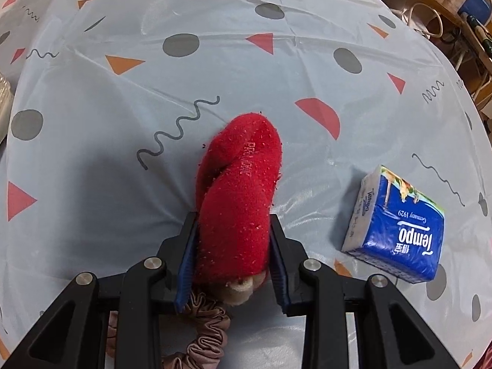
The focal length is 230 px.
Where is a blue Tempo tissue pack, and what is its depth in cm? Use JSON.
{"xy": [397, 226], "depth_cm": 10.1}
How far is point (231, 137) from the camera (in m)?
0.12
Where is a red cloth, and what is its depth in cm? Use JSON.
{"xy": [237, 175], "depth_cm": 10.3}
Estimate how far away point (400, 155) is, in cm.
15.1
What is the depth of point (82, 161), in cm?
12.7
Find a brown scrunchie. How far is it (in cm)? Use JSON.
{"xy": [214, 323], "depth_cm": 9.3}
